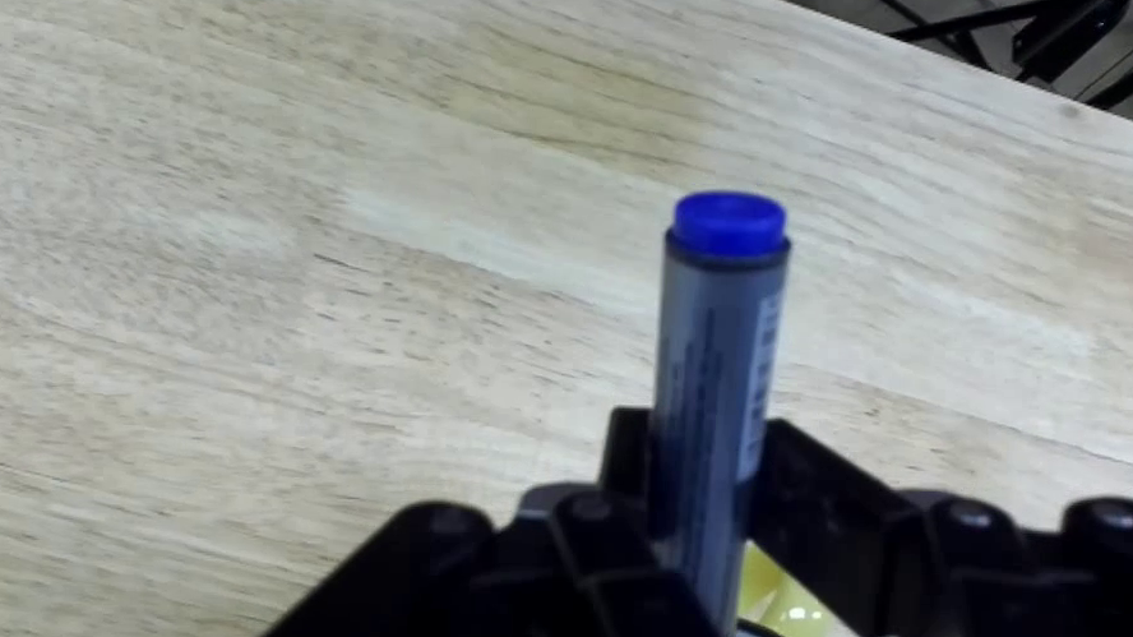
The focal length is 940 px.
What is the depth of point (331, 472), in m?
0.295
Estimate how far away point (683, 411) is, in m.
0.146
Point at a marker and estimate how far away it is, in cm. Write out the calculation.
Location: (727, 245)
Edge pixels: (653, 403), (765, 417)
Apparent size = √((765 − 653)² + (417 − 403)²) = 113 px
Physical size ≈ 1.7 cm
Depth = focal length × physical size ÷ apparent size = 940 × 1.7 ÷ 113 = 14.1 cm
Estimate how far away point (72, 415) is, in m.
0.285
